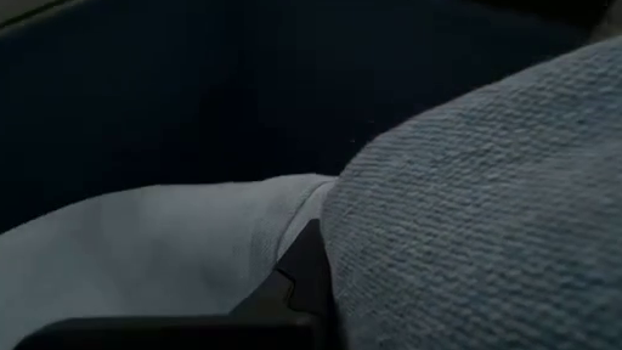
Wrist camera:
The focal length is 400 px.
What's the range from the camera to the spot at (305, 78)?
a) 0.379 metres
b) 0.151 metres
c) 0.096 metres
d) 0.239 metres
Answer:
d)
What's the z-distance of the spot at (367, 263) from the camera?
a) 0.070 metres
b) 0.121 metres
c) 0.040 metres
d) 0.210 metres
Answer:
a)
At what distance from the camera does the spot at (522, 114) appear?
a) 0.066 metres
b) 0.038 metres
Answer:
a)
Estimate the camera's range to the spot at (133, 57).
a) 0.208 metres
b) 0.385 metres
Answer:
a)
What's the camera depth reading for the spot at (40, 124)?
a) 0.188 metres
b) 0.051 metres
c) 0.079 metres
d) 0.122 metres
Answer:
a)
